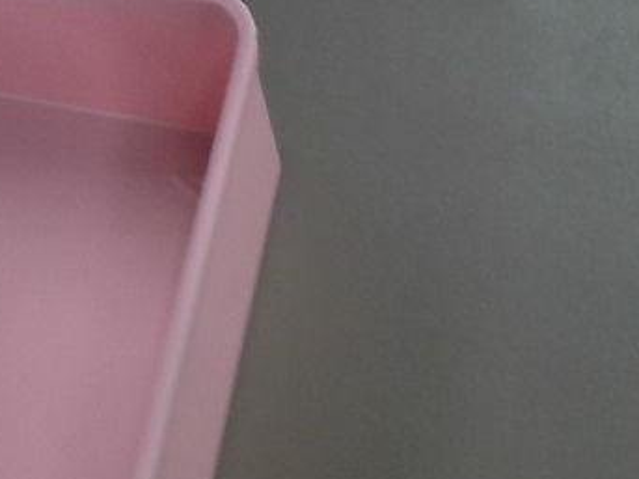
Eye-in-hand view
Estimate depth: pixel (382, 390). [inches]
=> About 11.4 inches from the camera.
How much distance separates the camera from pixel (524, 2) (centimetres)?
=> Roughly 31.1 centimetres.
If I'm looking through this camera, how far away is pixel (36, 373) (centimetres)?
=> 30.3 centimetres from the camera.
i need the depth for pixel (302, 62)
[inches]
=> The depth is 12.4 inches.
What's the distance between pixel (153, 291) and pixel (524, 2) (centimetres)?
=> roughly 16.9 centimetres
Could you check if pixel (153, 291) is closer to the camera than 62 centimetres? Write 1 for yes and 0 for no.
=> 1
